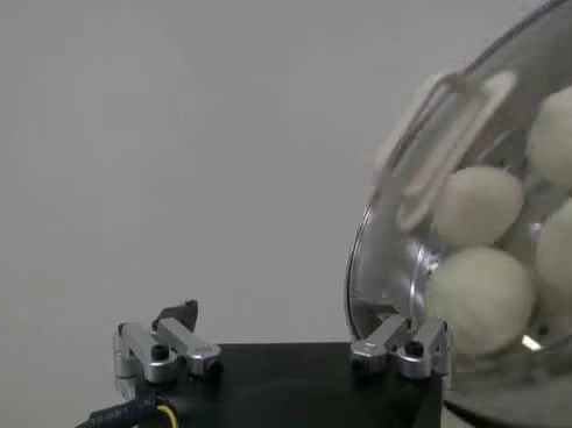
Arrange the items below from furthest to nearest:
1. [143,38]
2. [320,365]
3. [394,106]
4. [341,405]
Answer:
1. [394,106]
2. [143,38]
3. [320,365]
4. [341,405]

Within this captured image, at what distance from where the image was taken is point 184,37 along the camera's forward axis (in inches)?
20.55

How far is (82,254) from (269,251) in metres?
0.283

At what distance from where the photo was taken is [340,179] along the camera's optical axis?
1.910 feet

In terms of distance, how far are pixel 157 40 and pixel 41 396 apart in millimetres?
582

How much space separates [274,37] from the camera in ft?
1.763

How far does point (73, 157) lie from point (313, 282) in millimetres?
404

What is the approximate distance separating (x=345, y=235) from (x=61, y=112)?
455 mm

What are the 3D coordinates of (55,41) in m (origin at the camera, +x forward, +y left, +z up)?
(0.508, 0.322, 0.242)

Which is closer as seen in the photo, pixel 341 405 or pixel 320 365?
pixel 341 405

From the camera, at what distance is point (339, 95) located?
22.13 inches

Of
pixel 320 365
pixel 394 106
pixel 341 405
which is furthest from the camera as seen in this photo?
pixel 394 106

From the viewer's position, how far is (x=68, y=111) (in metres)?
0.523

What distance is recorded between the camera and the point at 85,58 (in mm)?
516

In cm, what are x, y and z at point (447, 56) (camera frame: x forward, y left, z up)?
(57.1, -23.3, 22.8)

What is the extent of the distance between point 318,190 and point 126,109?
0.302 m

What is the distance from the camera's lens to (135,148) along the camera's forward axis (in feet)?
1.762

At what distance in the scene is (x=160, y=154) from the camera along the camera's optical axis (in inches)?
21.40

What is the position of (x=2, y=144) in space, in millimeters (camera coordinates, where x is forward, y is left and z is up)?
(519, 410, 101)

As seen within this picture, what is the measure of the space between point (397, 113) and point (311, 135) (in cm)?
13.0

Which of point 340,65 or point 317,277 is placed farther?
point 317,277

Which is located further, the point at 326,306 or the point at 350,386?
the point at 326,306

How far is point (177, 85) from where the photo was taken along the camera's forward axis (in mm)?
531
